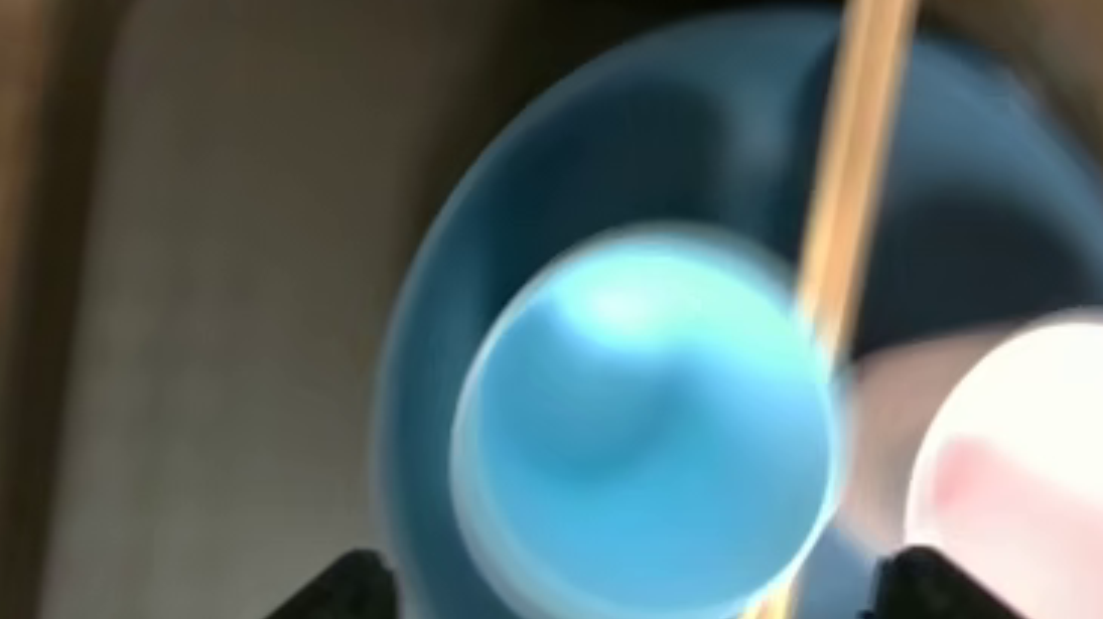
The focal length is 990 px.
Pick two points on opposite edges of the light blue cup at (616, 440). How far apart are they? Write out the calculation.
True size ≈ 7.6 cm
Edge pixels: (454, 440), (838, 440)
Apparent size = 838 - 454 = 384 px
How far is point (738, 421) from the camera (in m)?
0.220
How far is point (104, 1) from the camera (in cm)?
24.9
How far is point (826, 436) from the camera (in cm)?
19.7
